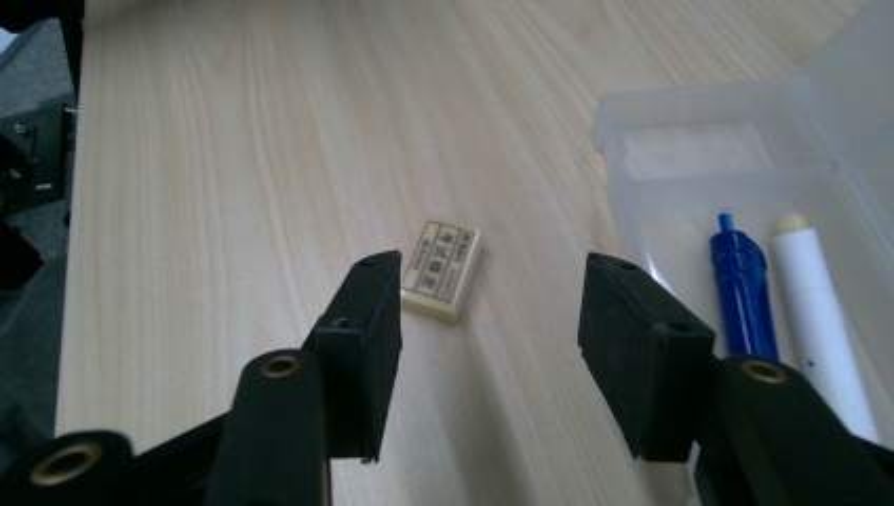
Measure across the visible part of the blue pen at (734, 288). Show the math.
Real span ≈ 1.6 cm
Edge pixels: (717, 291), (767, 283)
Apparent span = √((767 − 717)² + (291 − 283)²) = 51 px
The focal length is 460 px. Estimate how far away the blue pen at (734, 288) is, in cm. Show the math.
Depth = focal length × real span / apparent span = 460 × 1.6 / 51 = 14.4 cm
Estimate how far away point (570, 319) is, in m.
0.156
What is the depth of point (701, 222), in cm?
16.9
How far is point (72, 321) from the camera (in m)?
0.166
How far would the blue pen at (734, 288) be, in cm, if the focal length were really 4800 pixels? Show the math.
Depth = focal length × real span / apparent span = 4800 × 1.6 / 51 = 150.6 cm
